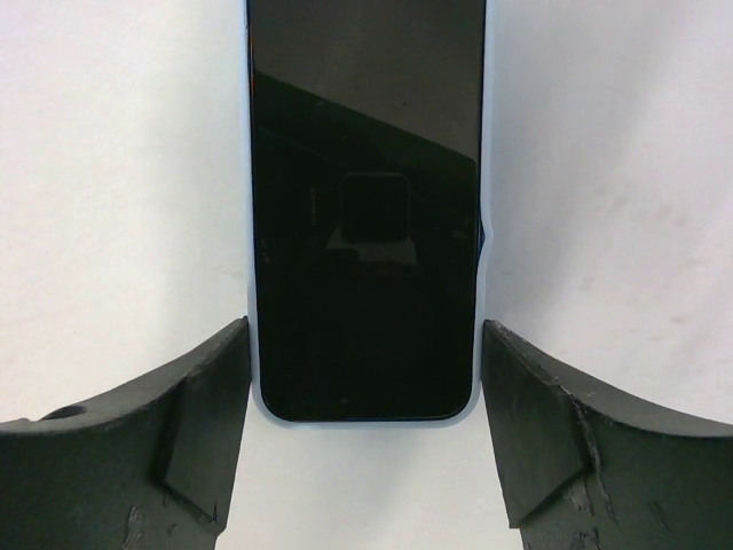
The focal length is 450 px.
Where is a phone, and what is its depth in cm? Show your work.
Location: (364, 108)
Edge pixels: (252, 211), (478, 211)
Span in the image = 478 − 252 = 226 px
Physical span ≈ 6.9 cm
Distance = focal length × physical span / span in the image = 450 × 6.9 / 226 = 13.7 cm
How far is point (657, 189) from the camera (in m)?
0.15
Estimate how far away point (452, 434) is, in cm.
16.7
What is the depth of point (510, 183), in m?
0.15
